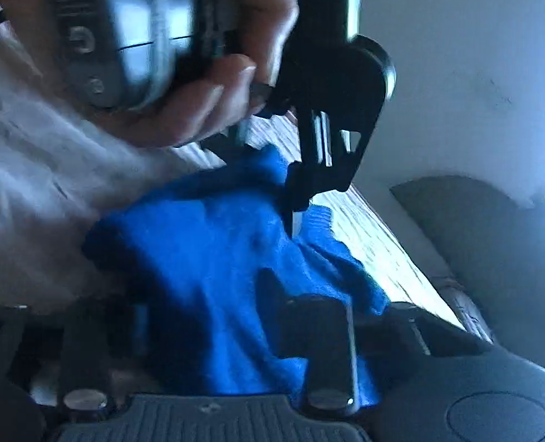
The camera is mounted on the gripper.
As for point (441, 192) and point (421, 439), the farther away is point (441, 192).
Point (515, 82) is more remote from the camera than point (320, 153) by one hundred three centimetres.
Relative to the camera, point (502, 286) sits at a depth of one hundred thirty-three centimetres.
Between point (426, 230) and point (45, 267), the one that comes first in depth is point (45, 267).
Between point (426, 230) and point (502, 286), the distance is thirty-seven centimetres.
